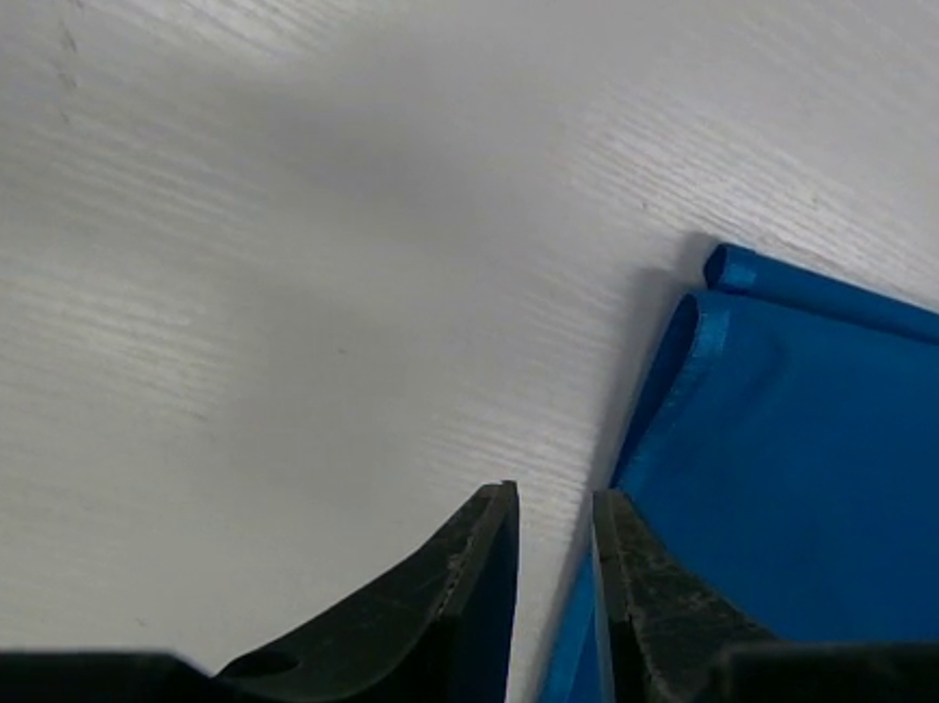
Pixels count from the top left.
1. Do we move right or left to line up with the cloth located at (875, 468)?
right
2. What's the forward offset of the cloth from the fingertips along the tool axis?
70 mm
